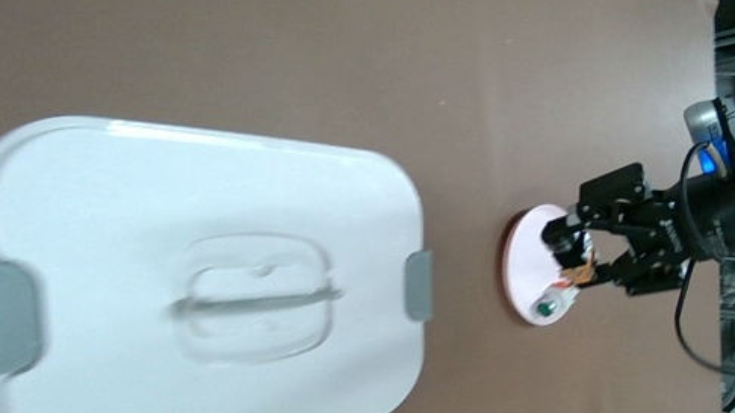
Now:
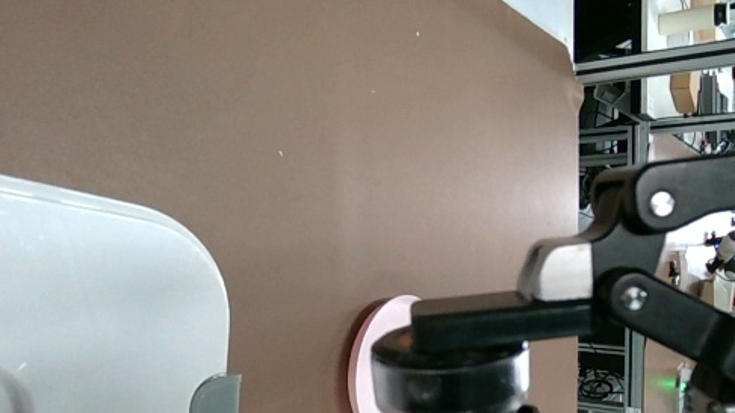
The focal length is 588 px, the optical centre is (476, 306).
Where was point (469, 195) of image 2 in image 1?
[599, 116]
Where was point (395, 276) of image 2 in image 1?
[536, 189]
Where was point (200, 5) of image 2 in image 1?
[381, 3]
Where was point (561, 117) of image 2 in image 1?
[693, 26]
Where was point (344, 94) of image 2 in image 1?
[485, 47]
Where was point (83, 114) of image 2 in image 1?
[321, 95]
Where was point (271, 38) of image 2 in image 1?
[429, 15]
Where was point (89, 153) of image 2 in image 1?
[327, 121]
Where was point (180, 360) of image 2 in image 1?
[396, 241]
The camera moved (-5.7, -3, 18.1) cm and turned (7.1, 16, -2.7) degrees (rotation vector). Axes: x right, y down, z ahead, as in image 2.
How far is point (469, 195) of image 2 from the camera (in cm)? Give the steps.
In image 1: (599, 116)
Lens distortion: small
Corrected for the turn = (599, 116) rotated by (-7.1, -16, 2.7) degrees = (438, 199)
Disparity in x = 438 - 469 = -31 px
Pixels from centre = 438 - 476 = -38 px
Depth = (focal length * move right - pixels from centre * move ahead) / disparity = (588 * (-5.7) - (-38) * 18.1) / (-31) = (-3351.6 - (-687.8)) / (-31) = -2663.8 / (-31) = 85.9 cm
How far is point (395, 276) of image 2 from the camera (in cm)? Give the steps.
In image 1: (536, 189)
Lens distortion: small
Corrected for the turn = (536, 189) rotated by (-7.1, -16, 2.7) degrees = (374, 262)
Disparity in x = 374 - 395 = -21 px
Pixels from centre = 374 - 476 = -102 px
Depth = (focal length * move right - pixels from centre * move ahead) / disparity = (588 * (-5.7) - (-102) * 18.1) / (-21) = (-3351.6 - (-1846.2)) / (-21) = -1505.4 / (-21) = 71.7 cm
